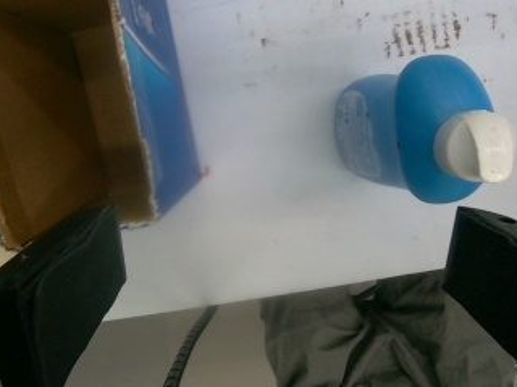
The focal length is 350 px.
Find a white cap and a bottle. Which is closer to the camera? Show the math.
White cap: at (474, 144), depth ≈ 15.6 cm
Bottle: at (427, 141), depth ≈ 18.0 cm
Depths: 15.6 < 18.0
Closer to the camera: white cap
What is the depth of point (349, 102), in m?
0.287
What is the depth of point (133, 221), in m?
0.199
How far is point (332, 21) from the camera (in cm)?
32.6
